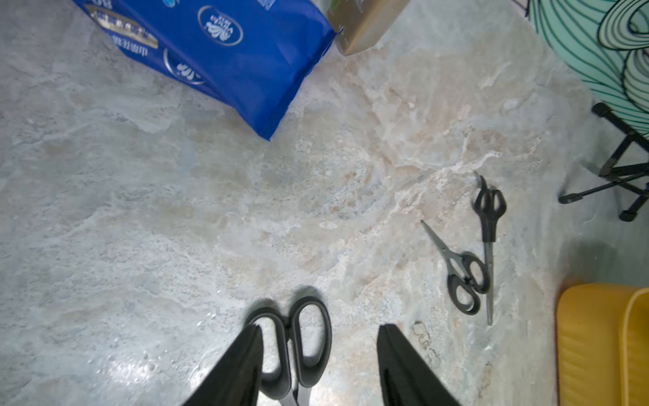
Prompt: Going 200 mm along the direction the fingers point: short of the blue pouch at [242, 49] still?
Response: no

Prompt: What is the depth gap between the gripper fingertips and the large scissors at [275, 386], along the approach direction only (millimeters)?
Response: 40 mm

Prompt: By how much, and which way, is the large scissors at [275, 386] off to the side of the gripper (millimeters)?
Response: left: 35 mm

Prompt: Must the end effector translate rightward to align with the blue pouch at [242, 49]?
Response: no

Prompt: Which vertical way does the arm shift, in its camera's picture, to aim straight at the large scissors at [275, 386]?
Response: down

